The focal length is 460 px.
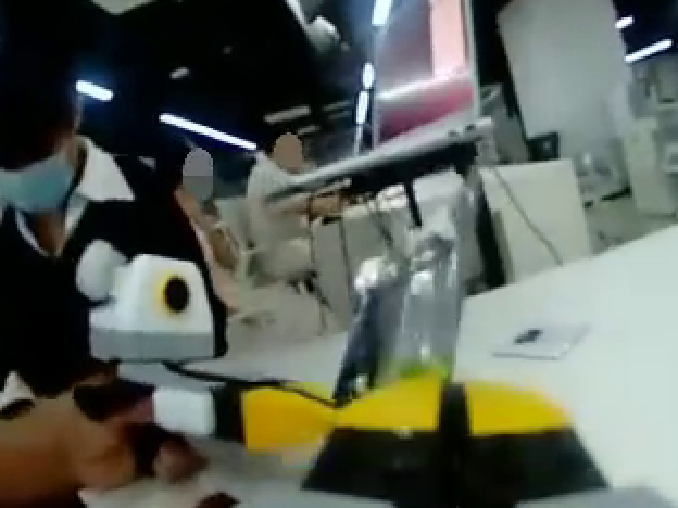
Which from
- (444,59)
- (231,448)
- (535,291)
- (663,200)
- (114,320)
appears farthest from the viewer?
(663,200)

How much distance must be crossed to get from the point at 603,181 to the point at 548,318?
379.2 centimetres

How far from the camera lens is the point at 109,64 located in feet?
13.093

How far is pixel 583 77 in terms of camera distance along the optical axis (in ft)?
12.703

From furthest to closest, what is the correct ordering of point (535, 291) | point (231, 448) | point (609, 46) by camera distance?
point (609, 46) → point (535, 291) → point (231, 448)

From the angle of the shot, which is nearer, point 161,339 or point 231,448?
point 161,339

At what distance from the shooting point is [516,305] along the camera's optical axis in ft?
1.374

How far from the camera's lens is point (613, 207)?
11.990 ft

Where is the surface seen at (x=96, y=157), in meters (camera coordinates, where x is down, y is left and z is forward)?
(-0.132, 0.395, 0.644)

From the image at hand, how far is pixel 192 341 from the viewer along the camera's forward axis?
281 mm

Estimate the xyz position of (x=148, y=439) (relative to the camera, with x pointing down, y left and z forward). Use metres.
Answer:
(0.119, 0.126, 0.255)

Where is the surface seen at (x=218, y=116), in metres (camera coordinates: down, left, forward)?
(-1.644, 1.571, 5.415)

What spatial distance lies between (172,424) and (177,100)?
19.307 feet

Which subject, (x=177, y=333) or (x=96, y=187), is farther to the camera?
(x=96, y=187)

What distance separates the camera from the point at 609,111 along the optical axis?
11.250 feet

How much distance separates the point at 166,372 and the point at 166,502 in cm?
9.0

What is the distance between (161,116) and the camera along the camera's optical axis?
5364 mm

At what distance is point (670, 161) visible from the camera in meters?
2.660

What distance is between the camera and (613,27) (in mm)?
3753

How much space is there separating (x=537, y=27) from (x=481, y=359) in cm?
470.0

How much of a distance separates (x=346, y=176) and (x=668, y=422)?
1.278 feet

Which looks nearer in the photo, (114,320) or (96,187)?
(114,320)

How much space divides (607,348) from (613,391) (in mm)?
57
